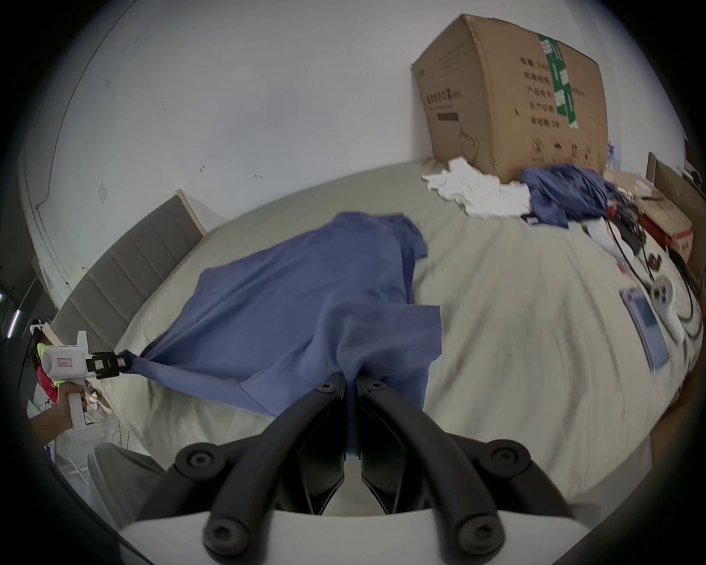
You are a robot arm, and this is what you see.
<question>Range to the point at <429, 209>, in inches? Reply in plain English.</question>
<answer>The depth of the point at <429, 209> is 18.8 in.</answer>
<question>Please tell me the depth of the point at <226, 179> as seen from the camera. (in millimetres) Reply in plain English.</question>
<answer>The point at <226, 179> sits 1003 mm from the camera.</answer>
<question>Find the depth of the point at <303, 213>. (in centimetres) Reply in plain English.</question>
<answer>Relative to the camera, the point at <303, 213> sits at a depth of 71.9 cm.</answer>
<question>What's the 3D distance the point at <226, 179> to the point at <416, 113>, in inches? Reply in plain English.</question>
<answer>The real-world distance between the point at <226, 179> and the point at <416, 113> is approximately 43.5 in.</answer>
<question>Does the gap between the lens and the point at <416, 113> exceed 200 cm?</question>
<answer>No.</answer>
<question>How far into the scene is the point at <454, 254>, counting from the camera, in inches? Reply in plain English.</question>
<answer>Relative to the camera, the point at <454, 254> sits at a depth of 13.2 in.</answer>
